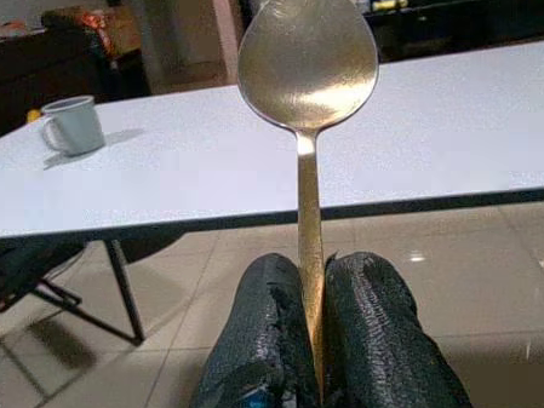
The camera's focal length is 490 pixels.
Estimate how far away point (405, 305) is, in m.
0.08
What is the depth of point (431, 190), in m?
0.47
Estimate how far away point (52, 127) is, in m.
0.75
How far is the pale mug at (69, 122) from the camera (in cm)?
80.8
